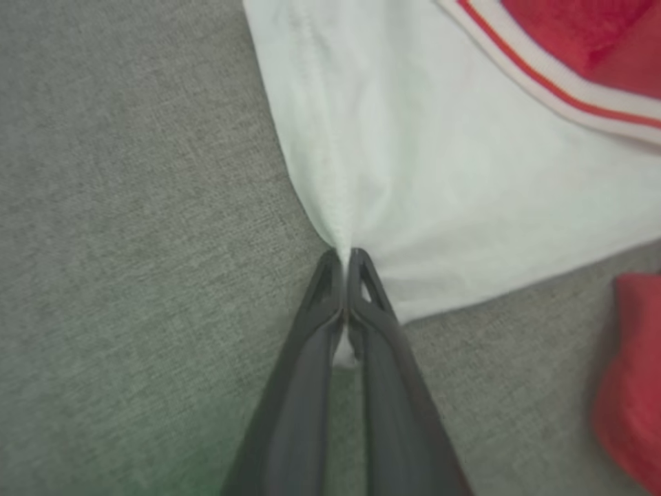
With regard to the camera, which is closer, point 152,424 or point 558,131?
point 152,424

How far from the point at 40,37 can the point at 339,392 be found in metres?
0.153

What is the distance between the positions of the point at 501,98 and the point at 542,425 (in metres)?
0.100

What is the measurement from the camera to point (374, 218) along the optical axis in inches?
3.90

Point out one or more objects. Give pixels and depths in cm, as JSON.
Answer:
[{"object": "garment", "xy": [443, 173], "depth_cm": 10.3}]

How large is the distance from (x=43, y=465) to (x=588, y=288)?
0.516ft

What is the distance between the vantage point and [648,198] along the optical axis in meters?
0.105

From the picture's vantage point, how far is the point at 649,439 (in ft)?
0.263

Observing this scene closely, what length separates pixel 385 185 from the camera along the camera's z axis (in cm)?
10.1

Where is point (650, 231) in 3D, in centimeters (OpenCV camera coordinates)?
(10.4, -0.5, 10.5)

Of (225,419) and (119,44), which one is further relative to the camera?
(119,44)

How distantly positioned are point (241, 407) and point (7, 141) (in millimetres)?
107

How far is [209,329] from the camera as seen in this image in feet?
0.295

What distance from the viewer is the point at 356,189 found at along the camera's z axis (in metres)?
0.101

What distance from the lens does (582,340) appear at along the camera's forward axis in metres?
0.097

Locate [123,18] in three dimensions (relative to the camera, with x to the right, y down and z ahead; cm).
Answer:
(-7.2, -8.0, 11.1)

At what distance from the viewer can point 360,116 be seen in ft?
0.343
